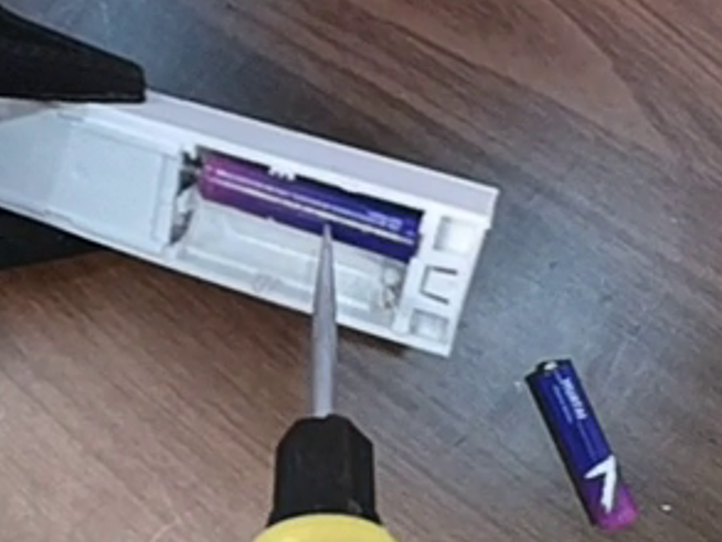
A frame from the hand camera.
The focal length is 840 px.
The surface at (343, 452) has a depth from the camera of 10.7 centimetres.
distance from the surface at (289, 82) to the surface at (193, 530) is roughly 11.7 centimetres
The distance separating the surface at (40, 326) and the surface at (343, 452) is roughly 12.9 centimetres.
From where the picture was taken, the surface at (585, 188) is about 20.8 centimetres away.
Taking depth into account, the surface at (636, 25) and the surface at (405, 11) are 6.4 centimetres apart.
